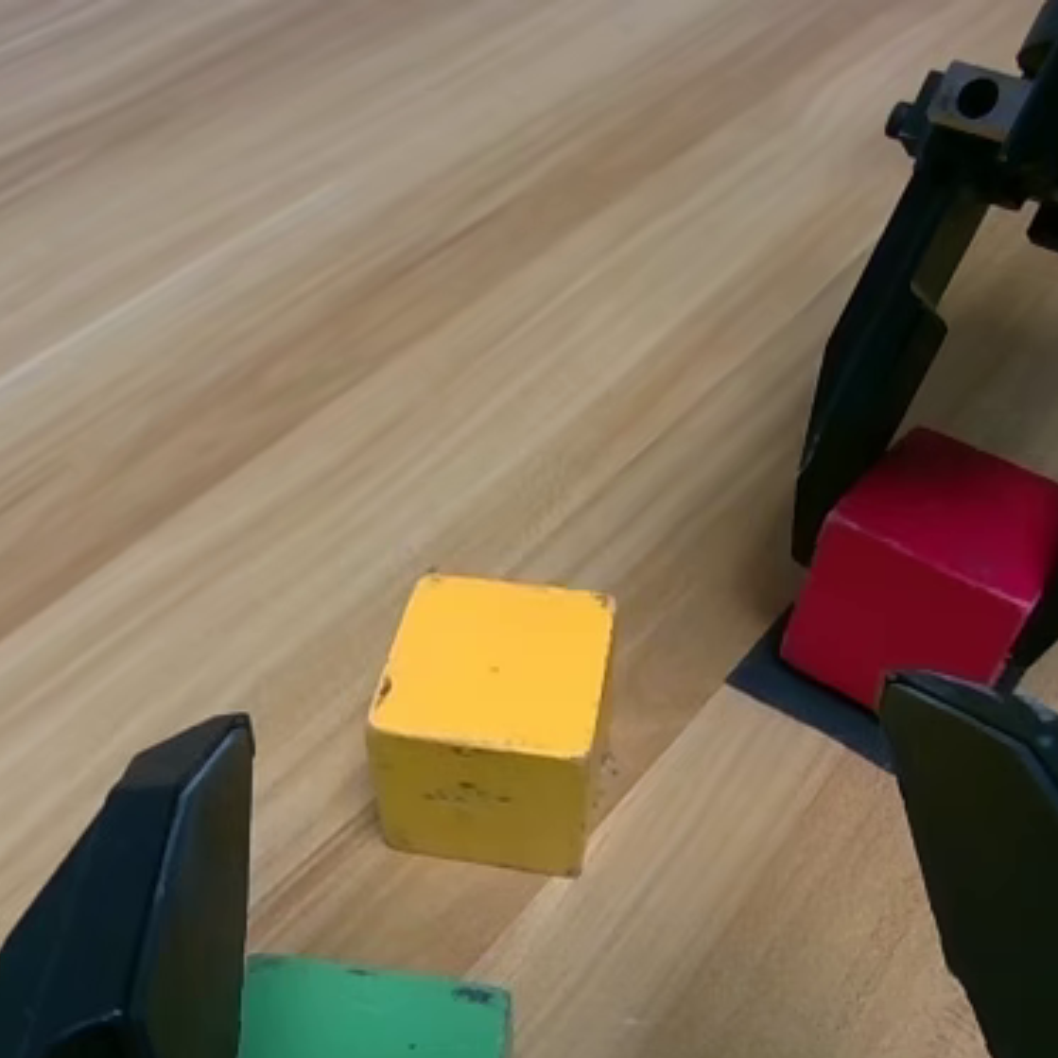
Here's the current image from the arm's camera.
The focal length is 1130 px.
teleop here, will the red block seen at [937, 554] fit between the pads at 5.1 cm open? yes
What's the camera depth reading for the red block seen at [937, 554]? I'd estimate 21 cm.
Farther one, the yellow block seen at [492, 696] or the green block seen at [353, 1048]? The yellow block is further.
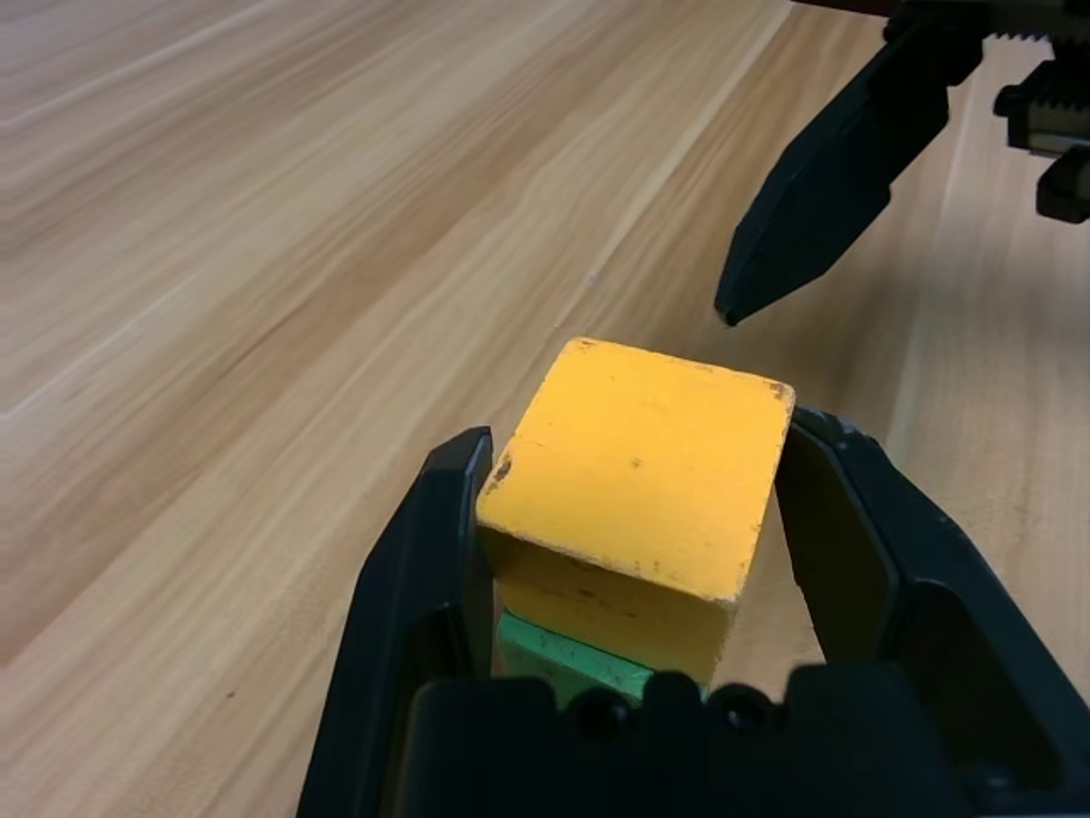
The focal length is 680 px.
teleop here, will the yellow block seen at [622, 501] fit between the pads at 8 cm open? yes
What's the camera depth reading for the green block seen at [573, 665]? I'd estimate 11 cm.
